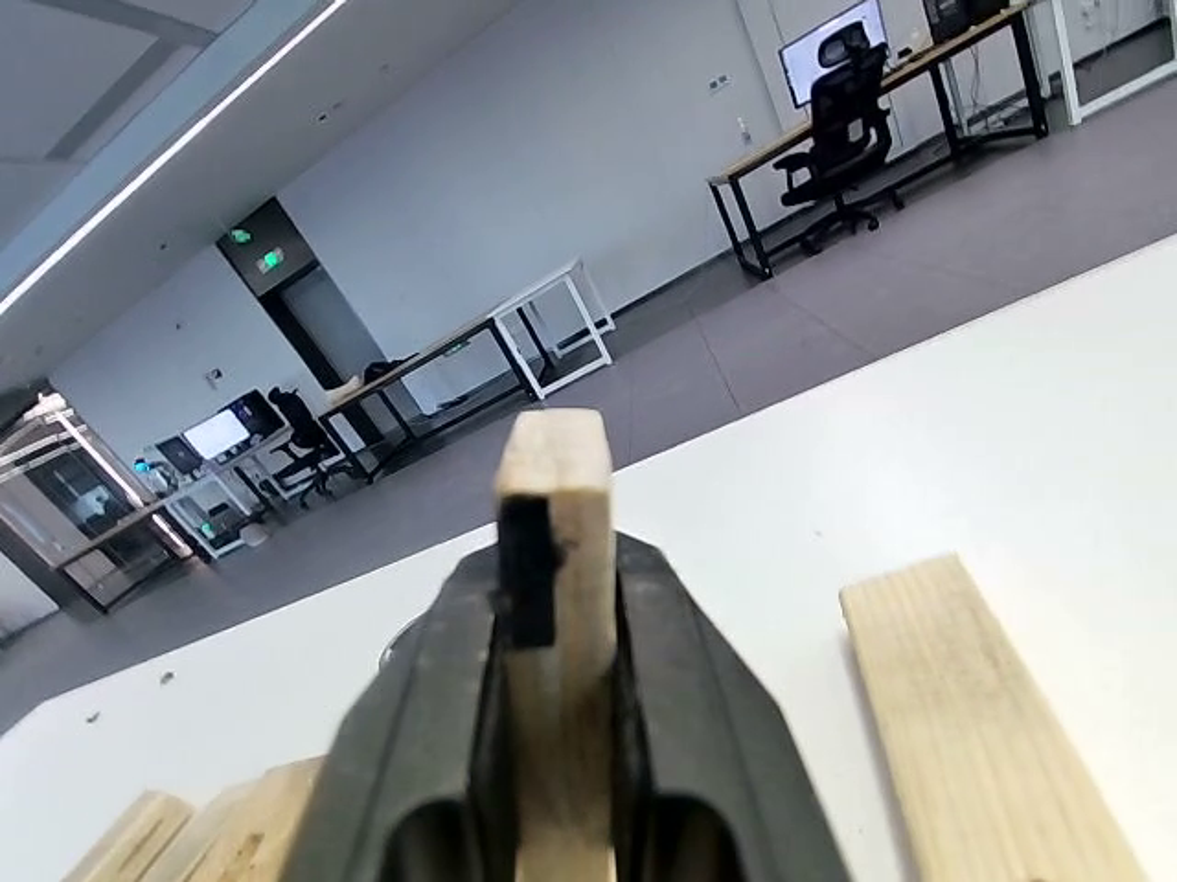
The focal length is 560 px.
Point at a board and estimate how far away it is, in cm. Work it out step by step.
Location: (999, 798)
Edges: (895, 785), (1047, 706)
Apparent size = √((1047 - 895)² + (785 - 706)²) = 171 px
Physical size ≈ 4.4 cm
Depth = focal length · physical size / apparent size = 560 · 4.4 / 171 = 14.4 cm
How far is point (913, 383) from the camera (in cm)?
35.4
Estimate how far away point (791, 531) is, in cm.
29.3
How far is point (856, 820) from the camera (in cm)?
16.6
